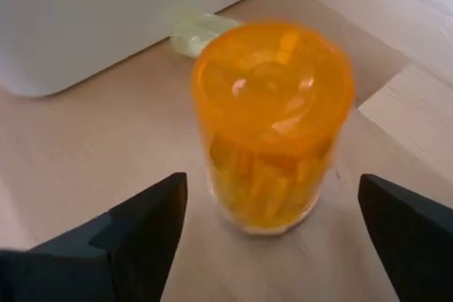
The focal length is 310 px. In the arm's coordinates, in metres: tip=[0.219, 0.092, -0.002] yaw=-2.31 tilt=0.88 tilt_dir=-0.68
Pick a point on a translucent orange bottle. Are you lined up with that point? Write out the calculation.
Translucent orange bottle: at (271, 124)
Going straight down, the gripper lands at: (277, 185)
Error right in the image ≈ -0.002 m
Error up in the image ≈ -0.002 m
Image right, in the arm's axes = (cos(yaw), sin(yaw)) = (cos(-2.31), sin(-2.31)) = (-0.674, -0.739)
Image up, in the arm's axes = (-sin(yaw), cos(yaw)) = (0.739, -0.674)
Move = error right × image right + error up × image up = -0.002 × (-0.674, -0.739) + (-0.002) × (0.739, -0.674) = (0.000, 0.003) m
Goal = tip + move = (0.219, 0.092) + (0.000, 0.003) = (0.219, 0.095) m
Distance to move = √(0.000² + 0.003²) = 0.003 m
Lined up (within 0.02 m)? 0.003 < 0.02, so yes
